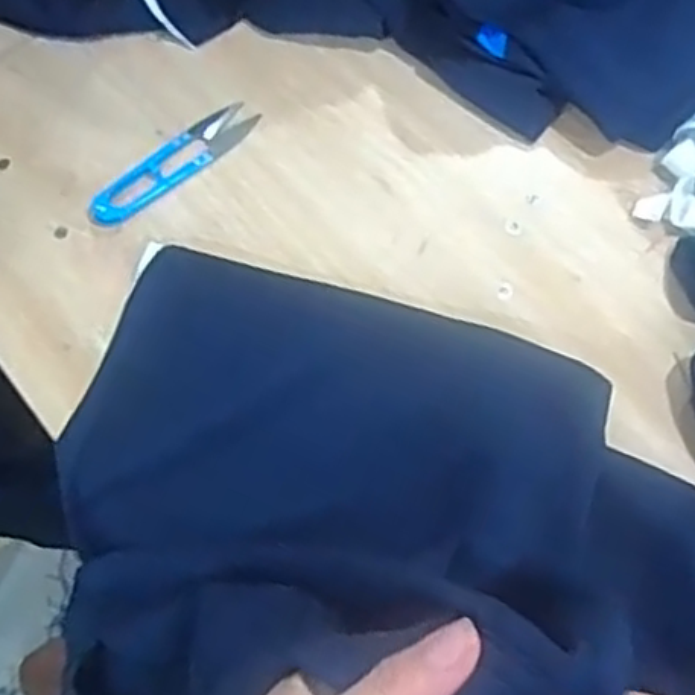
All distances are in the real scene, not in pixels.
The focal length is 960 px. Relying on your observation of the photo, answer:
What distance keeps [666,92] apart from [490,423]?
24.9 centimetres

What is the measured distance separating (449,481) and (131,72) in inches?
13.47

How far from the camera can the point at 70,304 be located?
0.561 meters

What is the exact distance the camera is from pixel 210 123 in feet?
1.999

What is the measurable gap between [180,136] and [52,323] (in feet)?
0.472

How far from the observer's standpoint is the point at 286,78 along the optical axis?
0.631m

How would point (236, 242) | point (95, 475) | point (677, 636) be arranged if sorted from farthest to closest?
point (236, 242) → point (95, 475) → point (677, 636)

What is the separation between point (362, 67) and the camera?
0.633 meters

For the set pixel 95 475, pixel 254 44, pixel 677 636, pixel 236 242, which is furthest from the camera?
pixel 254 44

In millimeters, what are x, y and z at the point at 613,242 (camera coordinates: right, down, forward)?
(162, -64, 576)

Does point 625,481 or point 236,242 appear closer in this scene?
point 625,481

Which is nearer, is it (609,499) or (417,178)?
(609,499)

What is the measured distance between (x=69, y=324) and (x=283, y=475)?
156mm

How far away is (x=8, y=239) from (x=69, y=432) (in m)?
0.131

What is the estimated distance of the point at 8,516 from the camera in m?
0.688

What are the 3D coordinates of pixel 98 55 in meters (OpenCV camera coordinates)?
(-0.166, -0.195, 0.639)

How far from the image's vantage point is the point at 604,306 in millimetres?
560

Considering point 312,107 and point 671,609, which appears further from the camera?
point 312,107

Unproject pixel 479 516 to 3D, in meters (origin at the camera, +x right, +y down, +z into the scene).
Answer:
(0.067, 0.084, 0.490)

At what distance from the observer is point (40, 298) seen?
56.3cm

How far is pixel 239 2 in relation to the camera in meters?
0.635

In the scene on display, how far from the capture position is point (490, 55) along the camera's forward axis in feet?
1.989

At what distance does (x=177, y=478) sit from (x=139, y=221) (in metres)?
0.167
